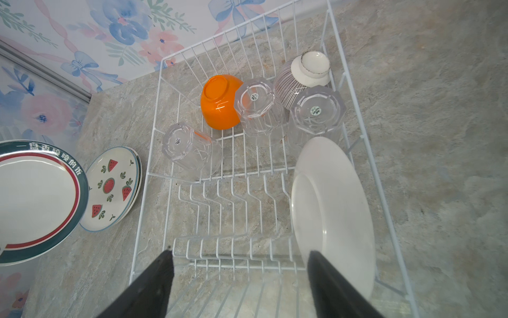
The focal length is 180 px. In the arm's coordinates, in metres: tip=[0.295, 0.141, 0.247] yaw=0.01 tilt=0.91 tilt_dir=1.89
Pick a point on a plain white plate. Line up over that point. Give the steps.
Plain white plate: pixel (329, 203)
Going straight down, the gripper lands at: (289, 242)
Offset right in the image ≈ 0.057 m
Offset up in the image ≈ 0.037 m
Image right, in the arm's axes = (cos(yaw), sin(yaw)) = (cos(0.01), sin(0.01)) = (1.000, 0.010)
Image up, in the arm's axes = (-sin(yaw), cos(yaw)) = (-0.010, 1.000)
Move = offset right * image right + offset up * image up = 0.057 * (1.000, 0.010) + 0.037 * (-0.010, 1.000) = (0.057, 0.038) m
Target = tip + move = (0.295, 0.141) + (0.057, 0.038) = (0.352, 0.179) m
Length of the move = sqrt(0.057^2 + 0.038^2) = 0.069 m
Lined up already (within 0.02 m)? 0.069 >= 0.02, so no
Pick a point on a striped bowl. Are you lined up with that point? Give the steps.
Striped bowl: pixel (305, 71)
Going straight down, the gripper lands at: (289, 242)
Offset right in the image ≈ 0.060 m
Offset up in the image ≈ 0.240 m
Image right, in the arm's axes = (cos(yaw), sin(yaw)) = (cos(0.01), sin(0.01)) = (1.000, 0.010)
Image up, in the arm's axes = (-sin(yaw), cos(yaw)) = (-0.010, 1.000)
Move = offset right * image right + offset up * image up = 0.060 * (1.000, 0.010) + 0.240 * (-0.010, 1.000) = (0.058, 0.241) m
Target = tip + move = (0.295, 0.141) + (0.058, 0.241) = (0.353, 0.382) m
Length of the move = sqrt(0.058^2 + 0.241^2) = 0.248 m
Lined up (within 0.02 m)? 0.248 >= 0.02, so no
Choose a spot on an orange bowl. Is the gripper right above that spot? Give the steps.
Orange bowl: pixel (220, 101)
Going straight down, the gripper lands at: (289, 242)
Offset right in the image ≈ -0.099 m
Offset up in the image ≈ 0.239 m
Image right, in the arm's axes = (cos(yaw), sin(yaw)) = (cos(0.01), sin(0.01)) = (1.000, 0.010)
Image up, in the arm's axes = (-sin(yaw), cos(yaw)) = (-0.010, 1.000)
Move = offset right * image right + offset up * image up = -0.099 * (1.000, 0.010) + 0.239 * (-0.010, 1.000) = (-0.101, 0.238) m
Target = tip + move = (0.295, 0.141) + (-0.101, 0.238) = (0.194, 0.379) m
Length of the move = sqrt((-0.101)^2 + 0.238^2) = 0.259 m
Lined up (within 0.02 m)? 0.259 >= 0.02, so no
